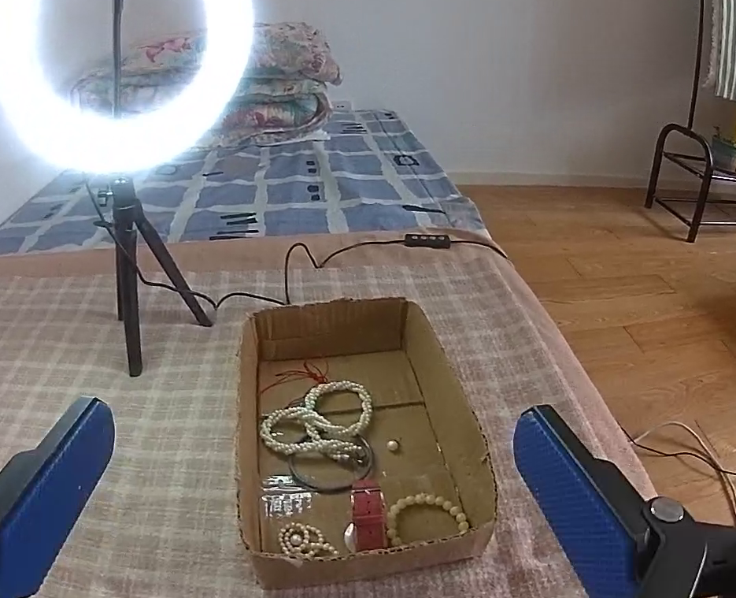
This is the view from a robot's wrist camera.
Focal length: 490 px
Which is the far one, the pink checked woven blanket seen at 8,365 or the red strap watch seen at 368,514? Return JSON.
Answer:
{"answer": "pink checked woven blanket"}
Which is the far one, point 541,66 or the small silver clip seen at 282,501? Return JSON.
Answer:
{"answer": "point 541,66"}
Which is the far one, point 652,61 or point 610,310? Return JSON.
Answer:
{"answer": "point 652,61"}
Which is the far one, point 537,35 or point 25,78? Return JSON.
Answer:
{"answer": "point 537,35"}
